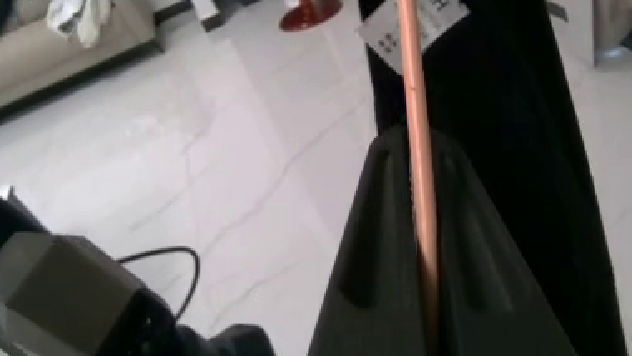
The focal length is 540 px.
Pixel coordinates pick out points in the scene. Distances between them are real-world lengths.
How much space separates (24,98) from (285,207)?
2.355 meters

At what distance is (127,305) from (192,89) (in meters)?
2.687

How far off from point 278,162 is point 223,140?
40.9 centimetres

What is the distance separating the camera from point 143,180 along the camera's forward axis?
2435 millimetres

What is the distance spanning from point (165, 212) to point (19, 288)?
1.806 m

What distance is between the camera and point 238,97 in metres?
2.700

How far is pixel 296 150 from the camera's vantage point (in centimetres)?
214.1

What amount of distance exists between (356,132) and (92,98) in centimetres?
216.6

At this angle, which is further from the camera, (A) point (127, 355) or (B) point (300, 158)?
(B) point (300, 158)

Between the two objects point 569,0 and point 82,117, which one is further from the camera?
point 82,117

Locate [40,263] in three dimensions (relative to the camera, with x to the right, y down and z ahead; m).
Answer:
(-0.202, 0.063, 0.418)

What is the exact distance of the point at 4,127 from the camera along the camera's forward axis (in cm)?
372.5

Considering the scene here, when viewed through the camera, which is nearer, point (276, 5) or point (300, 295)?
point (300, 295)

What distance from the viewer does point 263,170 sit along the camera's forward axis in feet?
6.980

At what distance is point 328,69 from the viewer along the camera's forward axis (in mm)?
2576

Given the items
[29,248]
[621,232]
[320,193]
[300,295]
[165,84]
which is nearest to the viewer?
[29,248]

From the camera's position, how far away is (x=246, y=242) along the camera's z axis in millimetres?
1831

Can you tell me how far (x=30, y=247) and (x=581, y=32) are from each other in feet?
6.230

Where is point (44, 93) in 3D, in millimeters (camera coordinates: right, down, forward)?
(-1676, -524, 3467)

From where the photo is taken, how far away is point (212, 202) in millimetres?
2097

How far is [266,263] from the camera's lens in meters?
1.715

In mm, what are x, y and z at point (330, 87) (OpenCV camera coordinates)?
(64, -407, 2423)

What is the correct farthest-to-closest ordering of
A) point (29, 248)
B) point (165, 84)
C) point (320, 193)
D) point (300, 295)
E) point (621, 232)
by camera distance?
point (165, 84) → point (320, 193) → point (300, 295) → point (621, 232) → point (29, 248)
